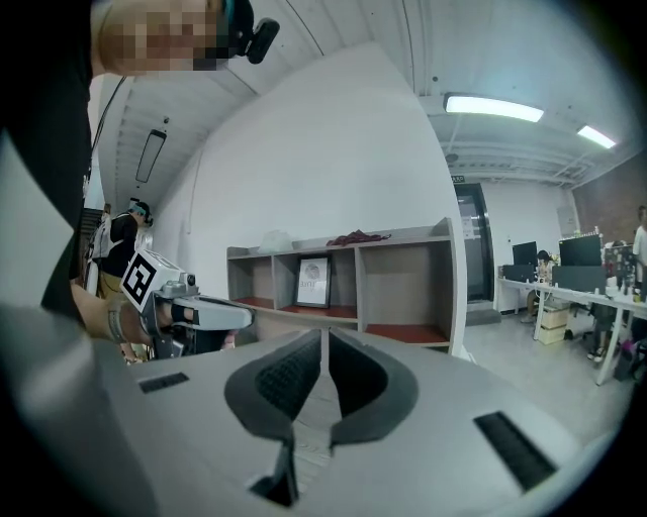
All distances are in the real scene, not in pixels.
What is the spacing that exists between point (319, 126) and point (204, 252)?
1.181 m

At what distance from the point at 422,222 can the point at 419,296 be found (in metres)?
0.249

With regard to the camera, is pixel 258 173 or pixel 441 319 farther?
pixel 258 173

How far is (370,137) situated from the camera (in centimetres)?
53.1

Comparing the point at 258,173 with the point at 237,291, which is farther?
the point at 258,173

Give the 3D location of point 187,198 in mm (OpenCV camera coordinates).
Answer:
(-1526, -655, 1306)

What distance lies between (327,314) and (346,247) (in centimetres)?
22.1

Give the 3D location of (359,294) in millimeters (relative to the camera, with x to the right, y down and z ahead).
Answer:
(99, 104, 408)

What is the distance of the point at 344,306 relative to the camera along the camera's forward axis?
547 mm

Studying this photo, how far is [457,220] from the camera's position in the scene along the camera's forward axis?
40.7 cm

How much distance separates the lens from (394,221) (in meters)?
0.497

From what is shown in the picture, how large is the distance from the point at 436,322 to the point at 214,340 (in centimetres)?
59.4

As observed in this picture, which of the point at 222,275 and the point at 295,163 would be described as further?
the point at 222,275

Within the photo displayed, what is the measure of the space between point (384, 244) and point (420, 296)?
236 mm

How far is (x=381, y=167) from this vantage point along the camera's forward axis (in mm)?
515

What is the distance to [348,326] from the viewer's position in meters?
0.540

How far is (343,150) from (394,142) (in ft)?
0.714

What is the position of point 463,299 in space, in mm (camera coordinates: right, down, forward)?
(467, 143, 392)

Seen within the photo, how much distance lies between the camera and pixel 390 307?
0.488m

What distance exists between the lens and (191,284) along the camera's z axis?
18.8cm

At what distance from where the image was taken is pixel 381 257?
1.662 ft

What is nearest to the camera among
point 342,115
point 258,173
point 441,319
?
point 441,319

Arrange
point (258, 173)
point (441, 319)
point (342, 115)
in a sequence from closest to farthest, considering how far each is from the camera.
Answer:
point (441, 319) < point (342, 115) < point (258, 173)
